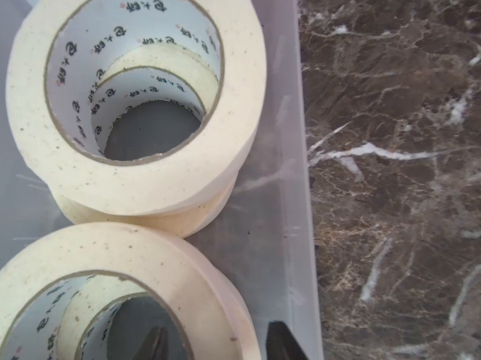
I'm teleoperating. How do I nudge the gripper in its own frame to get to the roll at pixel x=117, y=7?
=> left 4.7 centimeters; up 10.7 centimeters; forward 9.0 centimeters
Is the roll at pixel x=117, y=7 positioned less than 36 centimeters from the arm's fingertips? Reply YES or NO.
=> YES
